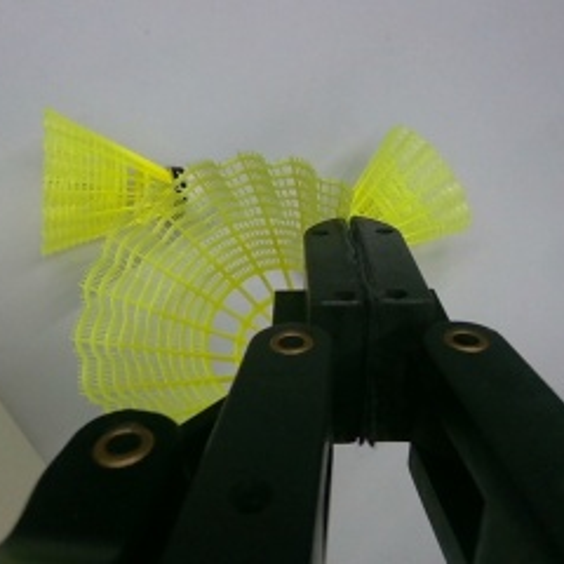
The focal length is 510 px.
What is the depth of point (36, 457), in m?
0.22
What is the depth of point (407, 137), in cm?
24.2
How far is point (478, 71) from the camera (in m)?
0.33
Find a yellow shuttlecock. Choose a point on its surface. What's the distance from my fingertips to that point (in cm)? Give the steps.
Where the fingertips would meet: pixel (358, 291), depth ≈ 11.2 cm
Yellow shuttlecock: pixel (407, 189), depth ≈ 24.1 cm
Forward = object depth − fingertip depth = 24.1 − 11.2 = 12.9 cm
Right of the fingertips ≈ 3.5 cm
Down from the fingertips ≈ -4.6 cm
Distance = √(forward² + right² + down²) = √(12.9² + 3.5² + (-4.6)²) = 14.1 cm
